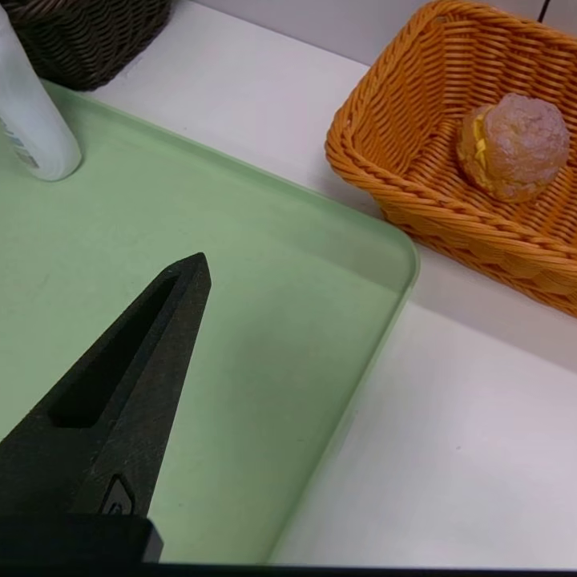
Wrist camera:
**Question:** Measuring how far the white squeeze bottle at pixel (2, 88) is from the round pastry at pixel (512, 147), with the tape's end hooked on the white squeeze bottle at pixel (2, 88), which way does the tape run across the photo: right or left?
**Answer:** right

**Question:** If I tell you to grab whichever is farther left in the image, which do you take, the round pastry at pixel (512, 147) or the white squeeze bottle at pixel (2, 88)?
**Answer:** the white squeeze bottle

